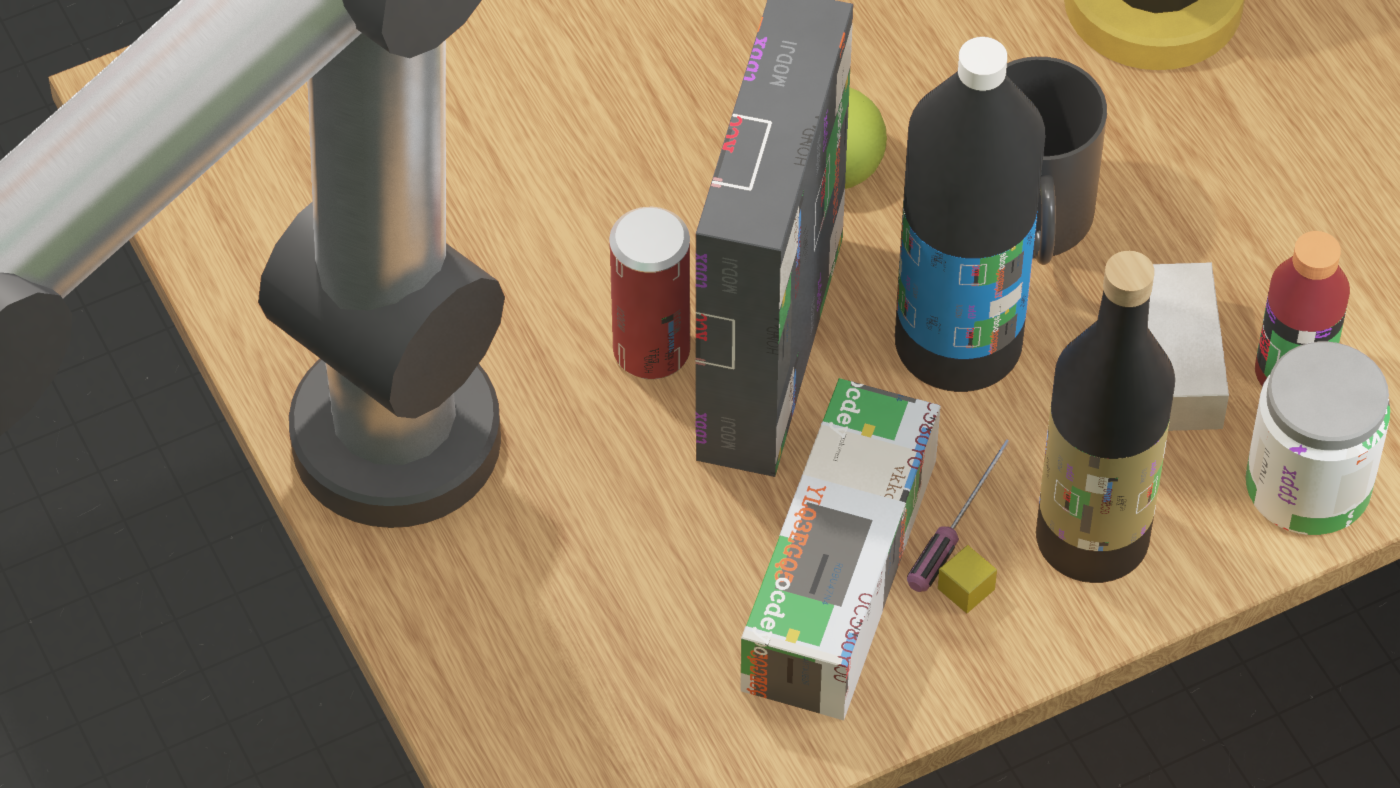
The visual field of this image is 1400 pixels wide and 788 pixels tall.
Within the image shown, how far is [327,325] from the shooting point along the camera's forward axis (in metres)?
2.74

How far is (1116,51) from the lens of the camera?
3.09 meters

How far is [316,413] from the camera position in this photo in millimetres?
2890

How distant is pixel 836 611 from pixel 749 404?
0.16 m

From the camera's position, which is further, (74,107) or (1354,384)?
(1354,384)

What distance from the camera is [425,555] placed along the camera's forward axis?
2.87 metres

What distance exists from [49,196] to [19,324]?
2.93 inches

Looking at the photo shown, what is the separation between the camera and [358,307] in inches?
107.25

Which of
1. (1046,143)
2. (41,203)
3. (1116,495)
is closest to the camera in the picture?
(41,203)

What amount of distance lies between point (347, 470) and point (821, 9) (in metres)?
0.44

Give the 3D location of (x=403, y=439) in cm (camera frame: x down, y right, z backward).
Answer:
(3.0, -19.5, -284.3)

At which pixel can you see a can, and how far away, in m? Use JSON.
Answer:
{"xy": [650, 292], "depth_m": 2.857}

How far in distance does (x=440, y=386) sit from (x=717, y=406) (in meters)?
0.19

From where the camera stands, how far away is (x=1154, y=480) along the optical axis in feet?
9.13

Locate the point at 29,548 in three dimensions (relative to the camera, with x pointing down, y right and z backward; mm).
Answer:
(134, -581, -3752)

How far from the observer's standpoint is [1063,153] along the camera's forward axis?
303.4cm

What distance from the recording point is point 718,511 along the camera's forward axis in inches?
113.70

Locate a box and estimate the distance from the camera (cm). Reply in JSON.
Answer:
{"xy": [771, 233], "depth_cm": 269.4}
